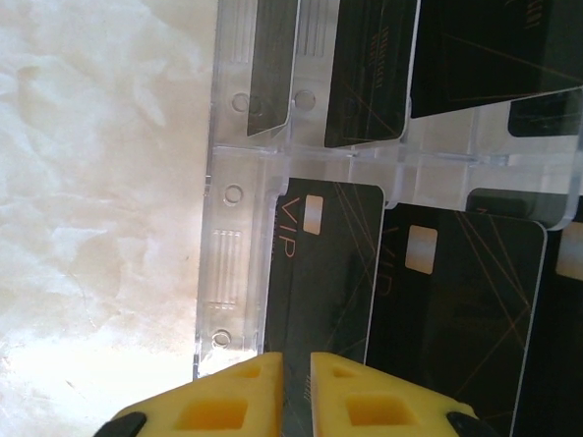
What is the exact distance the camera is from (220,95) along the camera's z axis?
0.154 meters

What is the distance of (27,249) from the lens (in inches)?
6.20

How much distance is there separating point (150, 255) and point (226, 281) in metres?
0.033

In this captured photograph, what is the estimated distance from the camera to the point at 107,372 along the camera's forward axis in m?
0.164

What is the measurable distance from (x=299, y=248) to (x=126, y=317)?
9.0 cm

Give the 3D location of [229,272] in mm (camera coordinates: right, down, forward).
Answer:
(-26, 23, 162)

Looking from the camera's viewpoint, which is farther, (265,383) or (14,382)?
(14,382)

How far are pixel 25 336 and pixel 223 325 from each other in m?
0.083

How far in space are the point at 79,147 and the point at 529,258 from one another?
0.158m

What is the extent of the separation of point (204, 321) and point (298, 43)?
0.394 ft

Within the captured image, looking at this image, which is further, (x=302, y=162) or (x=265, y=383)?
(x=302, y=162)

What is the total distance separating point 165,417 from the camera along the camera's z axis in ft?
0.208

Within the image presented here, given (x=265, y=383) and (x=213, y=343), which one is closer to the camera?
(x=265, y=383)

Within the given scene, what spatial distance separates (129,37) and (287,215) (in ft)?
0.316

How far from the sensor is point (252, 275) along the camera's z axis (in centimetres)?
16.3

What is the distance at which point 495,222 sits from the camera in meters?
0.073

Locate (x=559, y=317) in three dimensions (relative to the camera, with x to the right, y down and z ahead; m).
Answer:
(0.048, 0.018, 0.067)

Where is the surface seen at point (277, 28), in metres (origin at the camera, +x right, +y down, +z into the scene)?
(-0.005, -0.073, 0.149)

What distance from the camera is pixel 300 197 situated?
120 millimetres

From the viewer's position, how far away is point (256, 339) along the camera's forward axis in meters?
0.165

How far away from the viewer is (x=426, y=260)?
0.282ft
